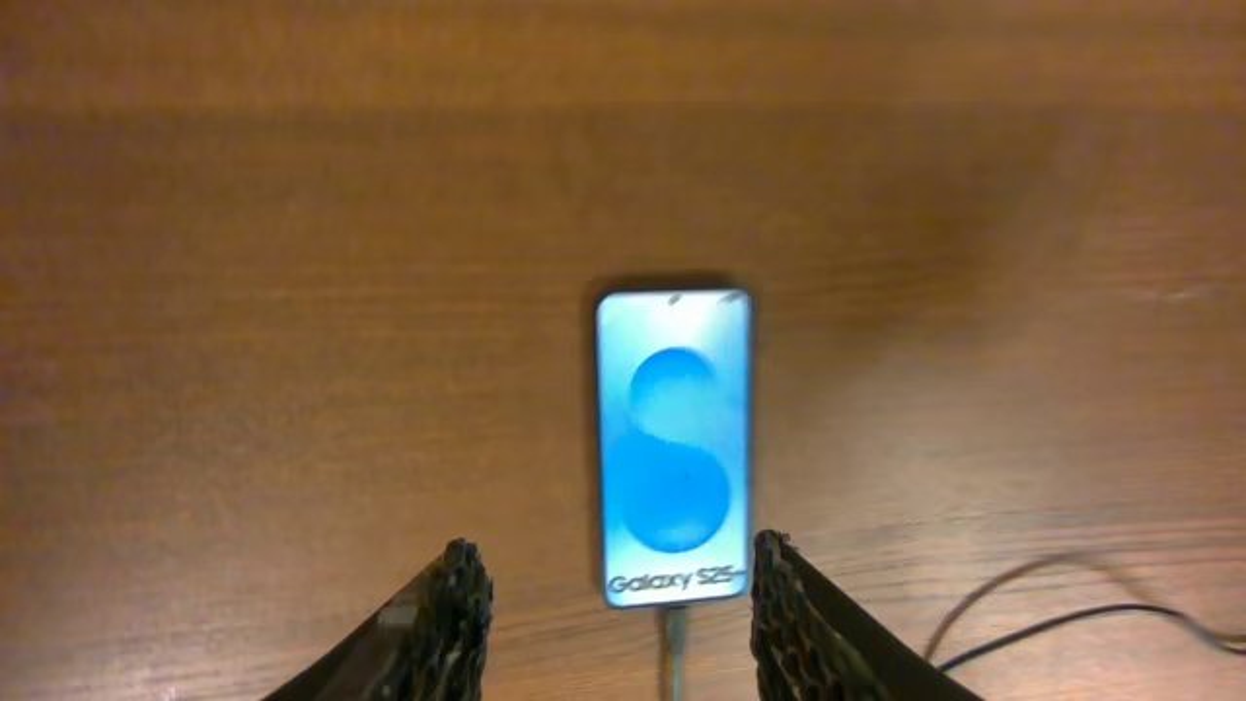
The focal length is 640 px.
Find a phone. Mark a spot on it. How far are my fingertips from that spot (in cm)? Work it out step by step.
Where the fingertips would meet: pixel (617, 575), depth ≈ 9.5 cm
Phone: pixel (672, 332), depth ≈ 29.8 cm
Forward = object depth − fingertip depth = 29.8 − 9.5 = 20.3 cm
Right of the fingertips ≈ 2.4 cm
Down from the fingertips ≈ -4.3 cm
Straight-line distance = √(forward² + right² + down²) = √(20.3² + 2.4² + (-4.3)²) = 20.9 cm
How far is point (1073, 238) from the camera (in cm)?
33.8
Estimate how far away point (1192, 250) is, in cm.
35.1
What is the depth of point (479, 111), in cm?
28.2
